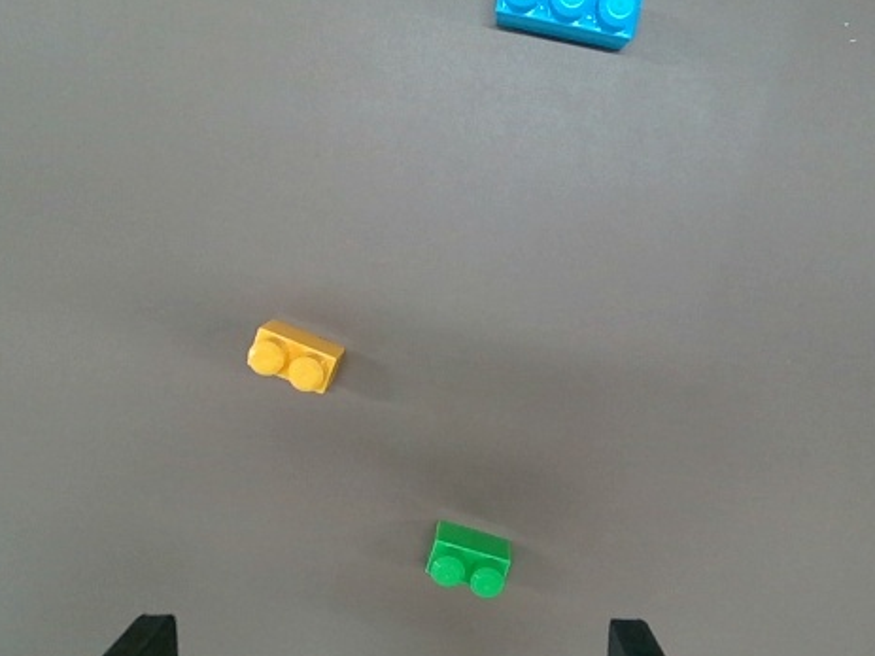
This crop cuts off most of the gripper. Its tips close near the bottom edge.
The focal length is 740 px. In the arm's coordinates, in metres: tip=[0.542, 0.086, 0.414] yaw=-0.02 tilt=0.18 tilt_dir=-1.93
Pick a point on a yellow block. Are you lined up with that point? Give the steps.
Yellow block: pixel (297, 358)
Where the gripper would land: (460, 301)
Offset right in the picture ~ -0.119 m
Offset up in the picture ~ -0.031 m
Picture right, in the arm's axes = (cos(yaw), sin(yaw)) = (cos(-0.02), sin(-0.02)) = (1.000, -0.020)
Picture up, in the arm's axes = (-sin(yaw), cos(yaw)) = (0.020, 1.000)
Move = offset right * picture right + offset up * picture up = -0.119 * (1.000, -0.020) + (-0.031) * (0.020, 1.000) = (-0.120, -0.029) m
New position = tip + move = (0.542, 0.086) + (-0.120, -0.029) = (0.422, 0.057) m
Distance to move = sqrt((-0.120)**2 + (-0.029)**2) = 0.123 m
Lined up (within 0.02 m)? 0.123 >= 0.02, so no
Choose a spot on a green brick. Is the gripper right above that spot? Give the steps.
Green brick: pixel (469, 560)
Where the gripper would land: (460, 301)
Offset right in the picture ~ 0.005 m
Offset up in the picture ~ -0.199 m
Picture right, in the arm's axes = (cos(yaw), sin(yaw)) = (cos(-0.02), sin(-0.02)) = (1.000, -0.020)
Picture up, in the arm's axes = (-sin(yaw), cos(yaw)) = (0.020, 1.000)
Move = offset right * picture right + offset up * picture up = 0.005 * (1.000, -0.020) + (-0.199) * (0.020, 1.000) = (0.001, -0.199) m
New position = tip + move = (0.542, 0.086) + (0.001, -0.199) = (0.543, -0.113) m
Distance to move = sqrt(0.001**2 + (-0.199)**2) = 0.199 m
Lined up (within 0.02 m)? 0.199 >= 0.02, so no
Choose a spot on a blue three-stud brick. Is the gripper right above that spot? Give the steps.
Blue three-stud brick: pixel (569, 4)
Where the gripper would land: (460, 301)
Offset right in the picture ~ 0.075 m
Offset up in the picture ~ 0.204 m
Picture right, in the arm's axes = (cos(yaw), sin(yaw)) = (cos(-0.02), sin(-0.02)) = (1.000, -0.020)
Picture up, in the arm's axes = (-sin(yaw), cos(yaw)) = (0.020, 1.000)
Move = offset right * picture right + offset up * picture up = 0.075 * (1.000, -0.020) + 0.204 * (0.020, 1.000) = (0.079, 0.202) m
New position = tip + move = (0.542, 0.086) + (0.079, 0.202) = (0.621, 0.288) m
Distance to move = sqrt(0.079**2 + 0.202**2) = 0.217 m
Lined up (within 0.02 m)? 0.217 >= 0.02, so no
